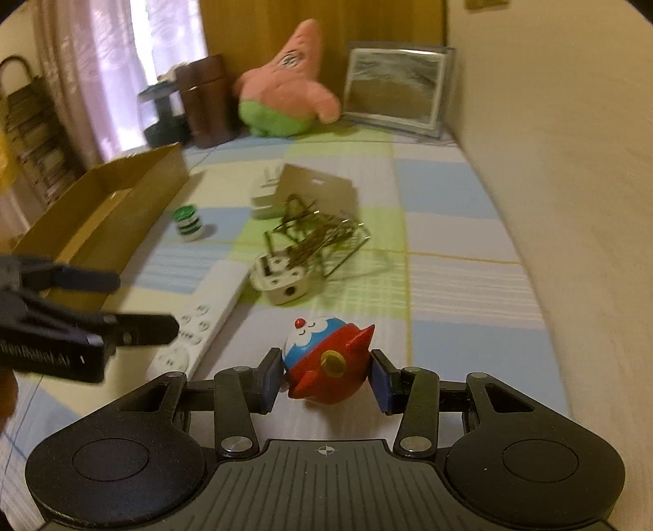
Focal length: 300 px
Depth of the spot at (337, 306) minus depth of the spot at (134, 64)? approximately -875 millimeters
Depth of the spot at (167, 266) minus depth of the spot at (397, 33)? approximately -141 millimeters
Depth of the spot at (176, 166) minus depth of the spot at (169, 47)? approximately -670 millimeters
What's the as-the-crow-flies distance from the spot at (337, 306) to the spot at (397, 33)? approximately 559 millimeters
